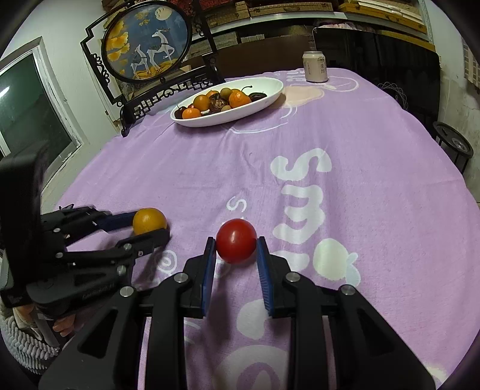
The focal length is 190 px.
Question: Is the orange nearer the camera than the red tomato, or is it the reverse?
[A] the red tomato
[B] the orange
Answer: A

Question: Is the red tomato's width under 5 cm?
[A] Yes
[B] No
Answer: A

